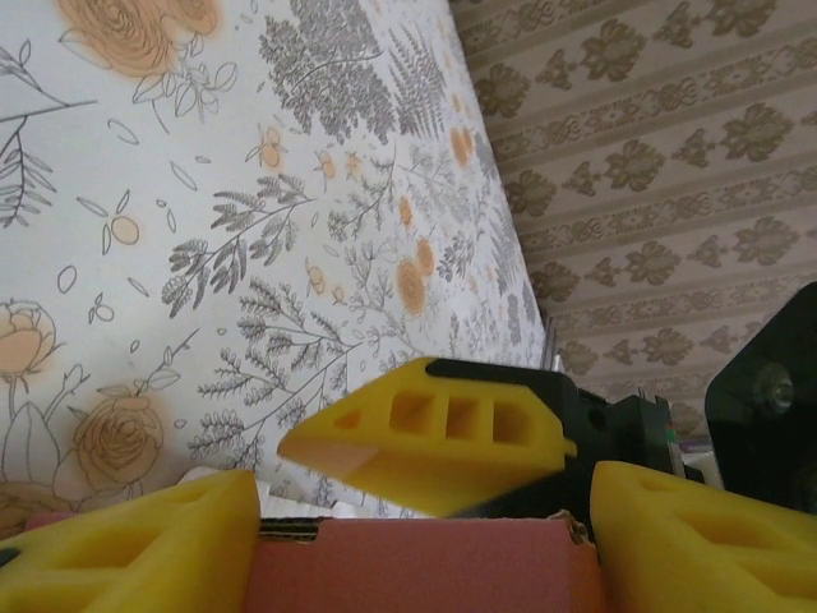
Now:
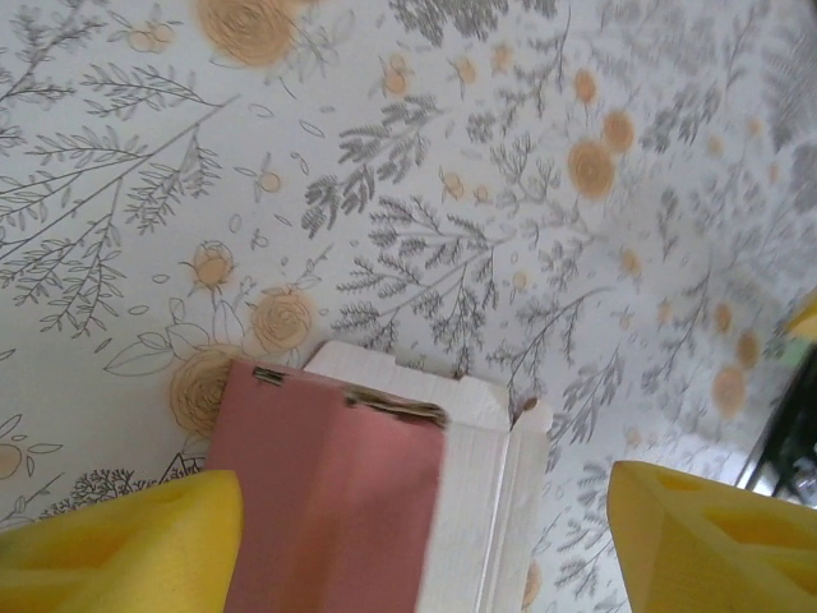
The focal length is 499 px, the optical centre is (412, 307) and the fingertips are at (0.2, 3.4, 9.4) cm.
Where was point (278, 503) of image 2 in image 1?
out of view
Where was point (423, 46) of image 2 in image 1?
[295, 128]
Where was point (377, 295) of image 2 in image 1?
[243, 402]
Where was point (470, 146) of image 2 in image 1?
[330, 241]
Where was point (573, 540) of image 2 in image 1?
out of view
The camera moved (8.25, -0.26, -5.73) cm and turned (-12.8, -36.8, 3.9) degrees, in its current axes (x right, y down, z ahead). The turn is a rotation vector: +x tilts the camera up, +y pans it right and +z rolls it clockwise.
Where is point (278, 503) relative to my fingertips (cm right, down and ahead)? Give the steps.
In image 1: out of view, so can't triangulate
Depth by eye ≈ 11.3 cm
Right of the camera = (x - centre x) × depth / focal length = (278 - 412) × 11.3 / 499 = -3.0 cm
Down from the camera = (y - centre y) × depth / focal length = (503 - 307) × 11.3 / 499 = 4.4 cm
From the fingertips = (right, down, depth) - fingertips = (-3.0, 4.4, 11.3) - (0.2, 3.4, 9.4) = (-3.2, 1.0, 1.9) cm
Between the fingers? maybe
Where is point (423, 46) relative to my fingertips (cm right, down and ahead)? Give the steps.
In image 1: (295, 128)
Lens distortion: small
Corrected for the turn = (295, 128) rotated by (12.8, 36.8, -3.9) degrees = (618, -32)
Disparity in x = 618 - 423 = 195 px
Pixels from centre = 618 - 412 = 206 px
Depth = (focal length × move right - pixels from centre × move ahead) / disparity = (499 × 8.25 - 206 × (-5.73)) / 195 = (4116.75 - (-1180.38)) / 195 = 5297.13 / 195 = 27.2 cm
Right of the camera = (x - centre x) × depth / focal length = (423 - 412) × 27.2 / 499 = 0.6 cm
Down from the camera = (y - centre y) × depth / focal length = (46 - 307) × 27.2 / 499 = -14.2 cm
From the fingertips = (right, down, depth) - fingertips = (0.6, -14.2, 27.2) - (0.2, 3.4, 9.4) = (0.4, -17.6, 17.8) cm
Between the fingers? no
